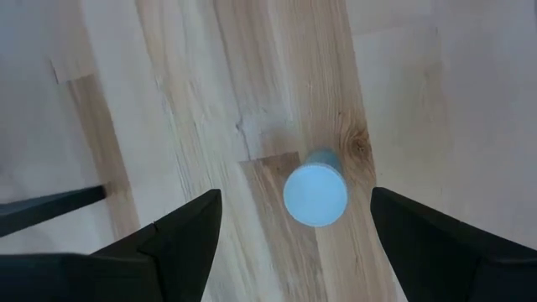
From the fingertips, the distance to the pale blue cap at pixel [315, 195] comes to 0.8 cm.
